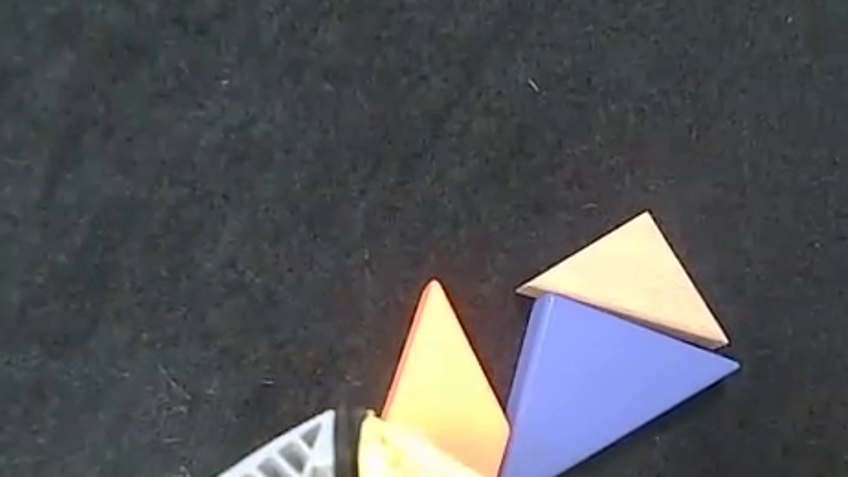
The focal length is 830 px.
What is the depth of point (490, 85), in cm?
19.2
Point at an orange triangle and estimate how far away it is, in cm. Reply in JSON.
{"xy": [445, 384], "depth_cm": 16.9}
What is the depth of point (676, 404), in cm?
18.6
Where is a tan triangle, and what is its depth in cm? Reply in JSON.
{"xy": [628, 285], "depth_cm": 18.2}
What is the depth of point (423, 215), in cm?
18.2
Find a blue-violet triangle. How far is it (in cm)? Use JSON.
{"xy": [597, 388], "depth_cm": 17.5}
